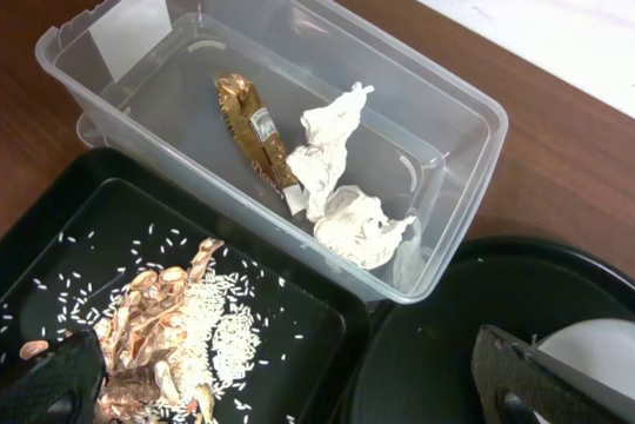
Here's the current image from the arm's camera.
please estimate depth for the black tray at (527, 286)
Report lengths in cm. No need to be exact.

36 centimeters

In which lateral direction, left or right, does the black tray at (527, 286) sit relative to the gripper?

right

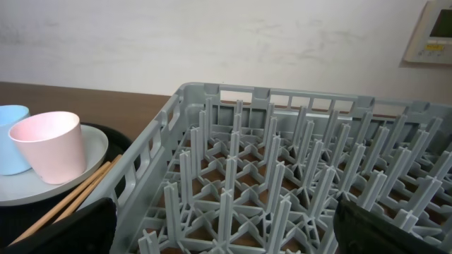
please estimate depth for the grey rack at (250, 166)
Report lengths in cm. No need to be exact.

35 centimeters

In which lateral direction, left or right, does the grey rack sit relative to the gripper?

right

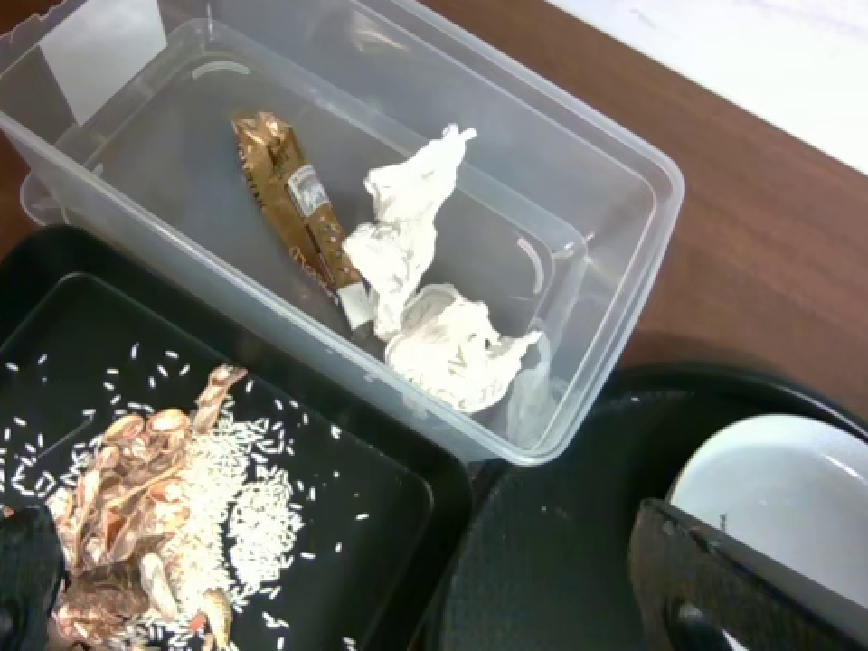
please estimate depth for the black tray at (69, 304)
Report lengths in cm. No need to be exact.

33 centimeters

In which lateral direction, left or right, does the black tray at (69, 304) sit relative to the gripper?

left

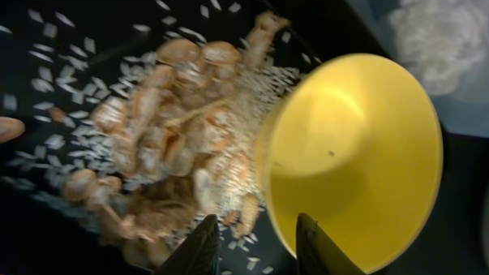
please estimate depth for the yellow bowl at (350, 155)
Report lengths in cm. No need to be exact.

19 centimeters

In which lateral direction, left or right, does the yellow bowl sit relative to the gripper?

right

